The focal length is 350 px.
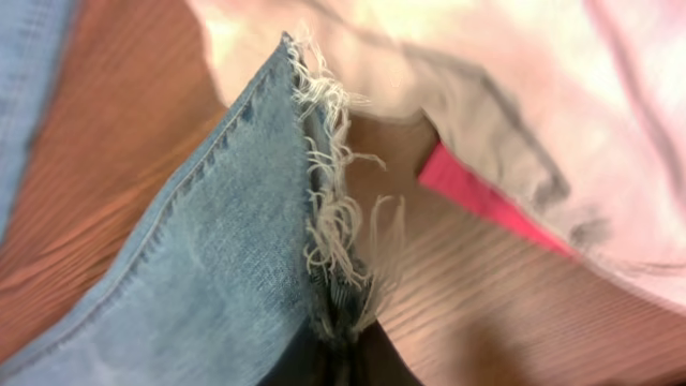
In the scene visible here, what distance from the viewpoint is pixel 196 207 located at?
0.285 m

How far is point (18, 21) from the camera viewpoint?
0.927ft

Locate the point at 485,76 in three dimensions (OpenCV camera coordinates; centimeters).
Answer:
(8.3, -6.6, 19.8)

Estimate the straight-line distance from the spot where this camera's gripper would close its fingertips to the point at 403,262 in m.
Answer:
0.192

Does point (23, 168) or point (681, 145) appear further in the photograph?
point (23, 168)

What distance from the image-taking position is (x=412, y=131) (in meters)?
0.254

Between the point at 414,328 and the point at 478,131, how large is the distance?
171 millimetres

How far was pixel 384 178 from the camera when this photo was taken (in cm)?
26.6

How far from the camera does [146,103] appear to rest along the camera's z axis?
28.2 centimetres

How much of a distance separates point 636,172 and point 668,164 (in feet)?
0.090

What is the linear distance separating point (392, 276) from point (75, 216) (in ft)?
0.961

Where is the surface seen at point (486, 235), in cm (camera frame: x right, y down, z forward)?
(11.1, 3.3, 26.3)

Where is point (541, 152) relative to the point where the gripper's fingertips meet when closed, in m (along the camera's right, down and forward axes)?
(0.118, -0.057, 0.106)

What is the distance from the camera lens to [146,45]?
27.1cm

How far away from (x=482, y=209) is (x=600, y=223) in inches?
2.75

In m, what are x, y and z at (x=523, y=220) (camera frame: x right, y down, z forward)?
(0.132, 0.021, 0.248)

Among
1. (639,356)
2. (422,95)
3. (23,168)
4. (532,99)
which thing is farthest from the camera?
(23,168)

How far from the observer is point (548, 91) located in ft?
0.632

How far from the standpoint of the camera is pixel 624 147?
0.651ft

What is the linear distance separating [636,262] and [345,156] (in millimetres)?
201

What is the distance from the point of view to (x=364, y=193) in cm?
27.1

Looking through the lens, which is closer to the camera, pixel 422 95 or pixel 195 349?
pixel 422 95

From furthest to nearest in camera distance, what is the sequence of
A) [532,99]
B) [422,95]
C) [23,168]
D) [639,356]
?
1. [23,168]
2. [639,356]
3. [422,95]
4. [532,99]

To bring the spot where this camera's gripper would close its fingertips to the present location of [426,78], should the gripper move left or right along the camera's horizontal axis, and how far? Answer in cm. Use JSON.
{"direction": "right", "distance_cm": 5.6}

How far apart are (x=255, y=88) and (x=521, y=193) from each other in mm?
200

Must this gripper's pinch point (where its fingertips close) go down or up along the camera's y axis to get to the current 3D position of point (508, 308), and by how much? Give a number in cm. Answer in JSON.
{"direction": "down", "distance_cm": 5.7}
